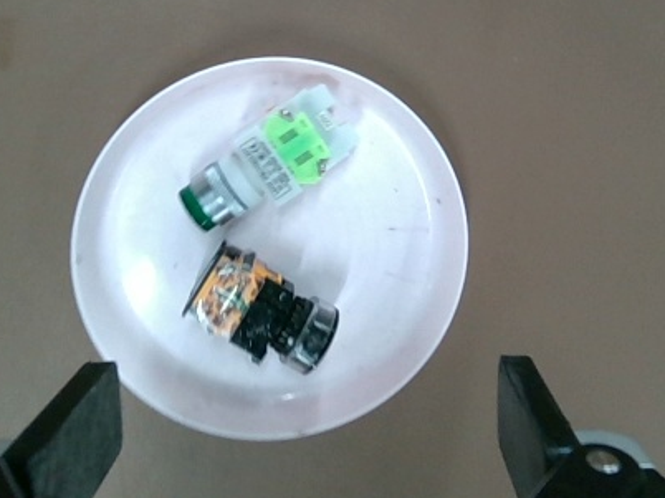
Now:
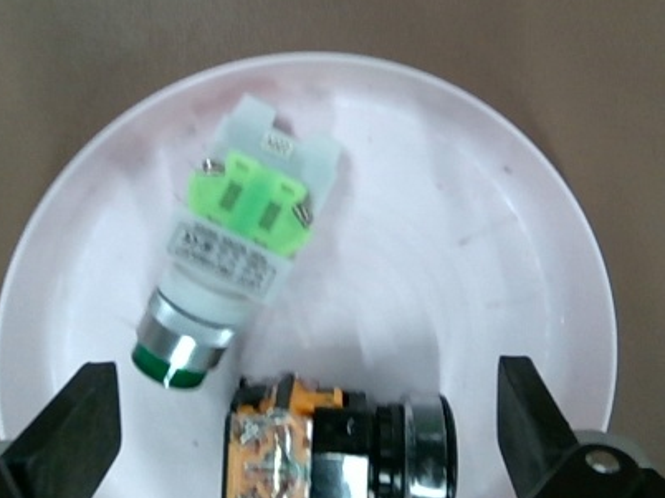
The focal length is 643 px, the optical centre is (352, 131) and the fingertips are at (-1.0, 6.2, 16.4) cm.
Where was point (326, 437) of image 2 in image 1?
[266, 295]
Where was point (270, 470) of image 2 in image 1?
[225, 297]
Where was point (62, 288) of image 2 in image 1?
[149, 133]
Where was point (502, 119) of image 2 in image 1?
[452, 173]
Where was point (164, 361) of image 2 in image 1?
[199, 204]
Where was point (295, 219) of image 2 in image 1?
[316, 167]
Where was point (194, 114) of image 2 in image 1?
[282, 76]
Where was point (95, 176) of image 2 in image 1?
[205, 83]
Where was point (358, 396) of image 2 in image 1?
[290, 284]
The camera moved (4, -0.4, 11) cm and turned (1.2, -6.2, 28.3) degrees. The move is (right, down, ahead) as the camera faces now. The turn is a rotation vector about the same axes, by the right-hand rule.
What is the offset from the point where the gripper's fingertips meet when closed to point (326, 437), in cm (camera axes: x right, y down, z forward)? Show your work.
In image 1: (266, 295)
Lens distortion: small
With the camera's turn undone = (266, 295) rotated by (-1.2, 6.2, -28.3) degrees = (424, 313)
Shift in y = 313 - 437 = -124 px
Pixels from centre = 313 - 131 = 182 px
Depth = (focal length * move down - pixels from centre * move ahead) / shift = (643 * (-0.4) - 182 * 11) / (-124) = (-257.2 - 2002) / (-124) = -2259.2 / (-124) = 18.2 cm
Right of the camera = (x - centre x) * depth / focal length = (326 - 352) * 18.2 / 643 = -0.7 cm
Down from the camera = (y - centre y) * depth / focal length = (437 - 131) * 18.2 / 643 = 8.7 cm
Offset = (right, down, depth) - fingertips = (-0.7, 8.7, 18.2) - (-1.0, 6.2, 16.4) = (0.3, 2.5, 1.8) cm
Is that point where the fingertips would close? no
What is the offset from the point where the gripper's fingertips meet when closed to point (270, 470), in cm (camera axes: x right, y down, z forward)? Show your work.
In image 1: (225, 297)
Lens distortion: small
With the camera's turn undone = (225, 297) rotated by (-1.2, 6.2, -28.3) degrees = (389, 333)
Shift in y = 333 - 470 = -137 px
Pixels from centre = 333 - 131 = 202 px
Depth = (focal length * move down - pixels from centre * move ahead) / shift = (643 * (-0.4) - 202 * 11) / (-137) = (-257.2 - 2222) / (-137) = -2479.2 / (-137) = 18.1 cm
Right of the camera = (x - centre x) * depth / focal length = (270 - 352) * 18.1 / 643 = -2.3 cm
Down from the camera = (y - centre y) * depth / focal length = (470 - 131) * 18.1 / 643 = 9.5 cm
Offset = (right, down, depth) - fingertips = (-2.3, 9.5, 18.1) - (-1.0, 6.2, 16.4) = (-1.3, 3.3, 1.7) cm
Is that point where the fingertips would close? no
